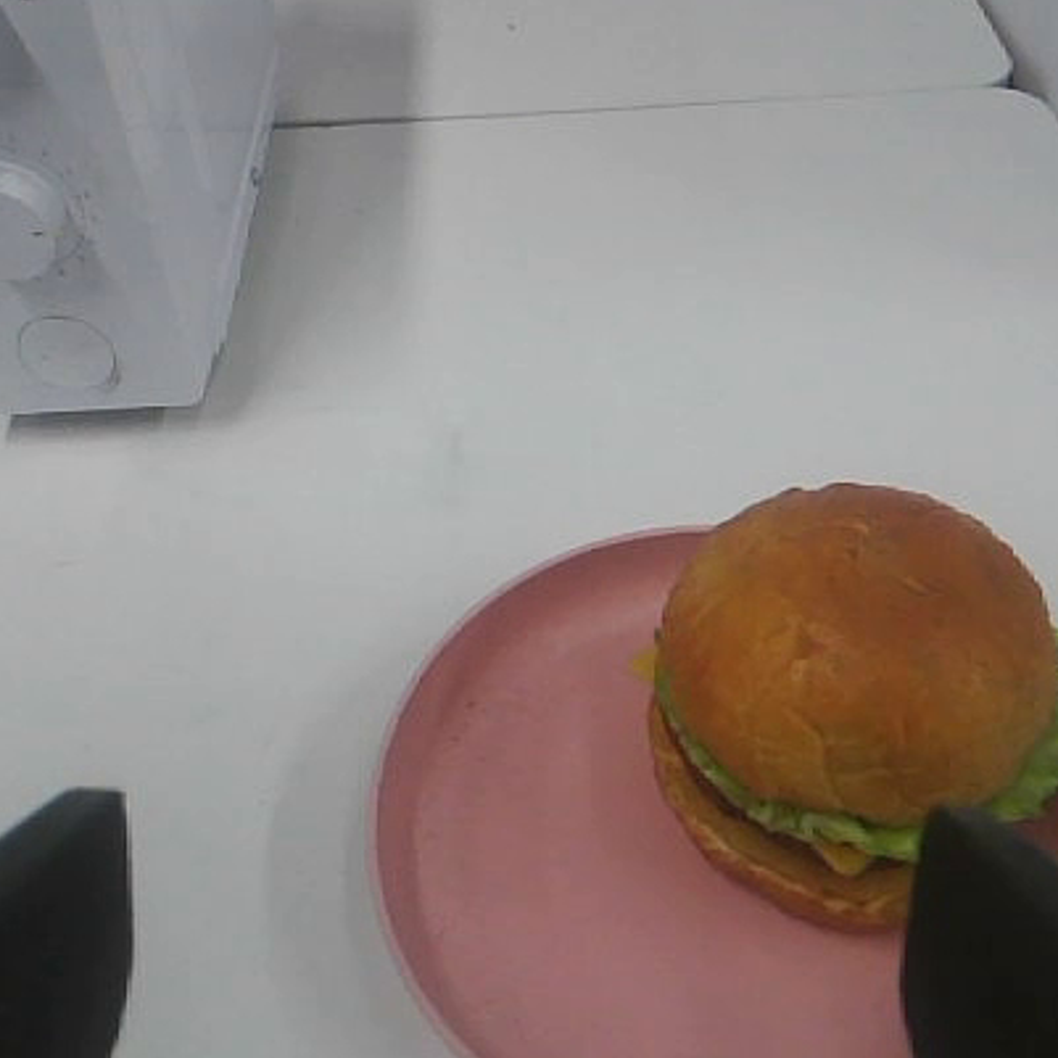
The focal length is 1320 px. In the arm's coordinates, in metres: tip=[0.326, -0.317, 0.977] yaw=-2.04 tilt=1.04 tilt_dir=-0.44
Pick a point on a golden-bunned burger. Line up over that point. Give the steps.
Golden-bunned burger: at (864, 695)
Going straight down, the gripper lands: below the picture
Error right in the picture ≈ 0.069 m
Error up in the picture ≈ 0.119 m
Picture right, in the arm's axes = (cos(yaw), sin(yaw)) = (cos(-2.04), sin(-2.04)) = (-0.452, -0.892)
Picture up, in the arm's axes = (-sin(yaw), cos(yaw)) = (0.892, -0.452)
Move = error right × picture right + error up × picture up = 0.069 × (-0.452, -0.892) + 0.119 × (0.892, -0.452) = (0.075, -0.115) m
Target = tip + move = (0.326, -0.317) + (0.075, -0.115) = (0.401, -0.432) m
Distance to move = √(0.075² + (-0.115)²) = 0.137 m
Lined up before the move (within 0.02 m)? 0.137 ≥ 0.02, so no
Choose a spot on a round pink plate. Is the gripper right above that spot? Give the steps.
Round pink plate: at (529, 943)
Going straight down, the gripper lands: below the picture
Error right in the picture ≈ -0.009 m
Error up in the picture ≈ 0.096 m
Picture right, in the arm's axes = (cos(yaw), sin(yaw)) = (cos(-2.04), sin(-2.04)) = (-0.452, -0.892)
Picture up, in the arm's axes = (-sin(yaw), cos(yaw)) = (0.892, -0.452)
Move = error right × picture right + error up × picture up = -0.009 × (-0.452, -0.892) + 0.096 × (0.892, -0.452) = (0.090, -0.035) m
Target = tip + move = (0.326, -0.317) + (0.090, -0.035) = (0.416, -0.352) m
Distance to move = √(0.090² + (-0.035)²) = 0.097 m
Lined up (within 0.02 m)? 0.097 ≥ 0.02, so no
